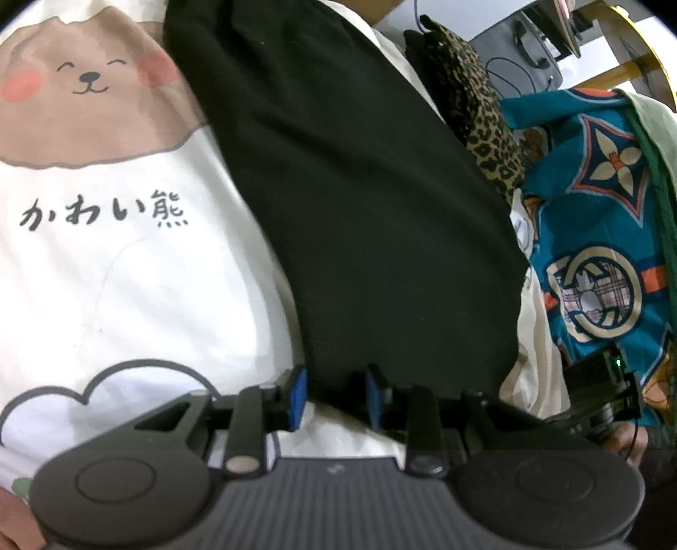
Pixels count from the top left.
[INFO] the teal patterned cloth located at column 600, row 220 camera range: 406 millimetres
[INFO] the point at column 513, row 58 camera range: 571 millimetres
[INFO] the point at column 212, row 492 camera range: 48 millimetres
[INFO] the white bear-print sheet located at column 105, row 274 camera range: 118 millimetres
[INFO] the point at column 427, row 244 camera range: 243 millimetres
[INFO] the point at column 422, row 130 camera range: 295 millimetres
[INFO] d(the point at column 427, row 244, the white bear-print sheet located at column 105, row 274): 224 millimetres
